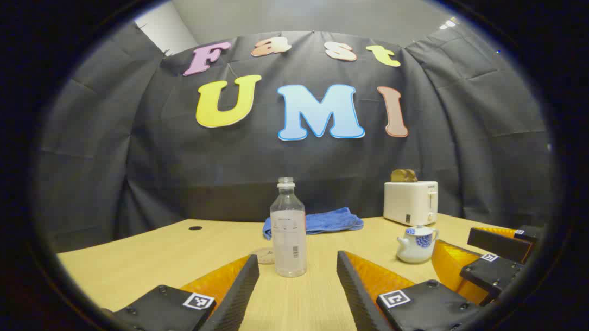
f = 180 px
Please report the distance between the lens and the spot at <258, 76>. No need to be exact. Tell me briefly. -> Estimated at 76 centimeters.
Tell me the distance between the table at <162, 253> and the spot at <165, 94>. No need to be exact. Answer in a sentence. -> It comes to 100 centimeters.
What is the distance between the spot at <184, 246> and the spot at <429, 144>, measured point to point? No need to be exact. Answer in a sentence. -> I get 119 centimeters.
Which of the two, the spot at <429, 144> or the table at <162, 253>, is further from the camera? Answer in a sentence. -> I'd go with the spot at <429, 144>.
